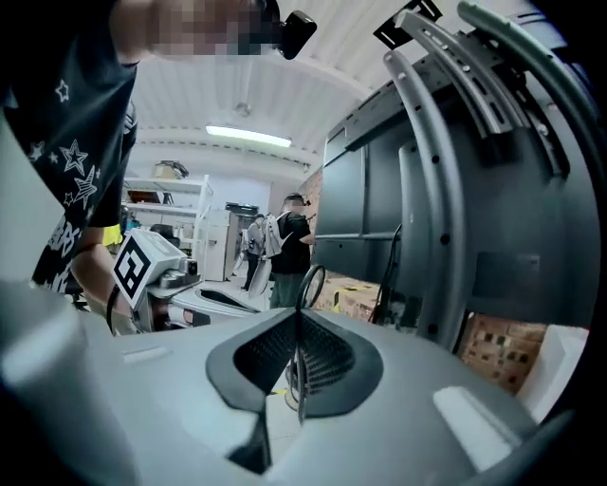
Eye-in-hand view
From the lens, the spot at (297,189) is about 122.8 inches away.
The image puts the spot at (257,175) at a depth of 101.4 inches.
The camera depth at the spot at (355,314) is 27.2 inches.
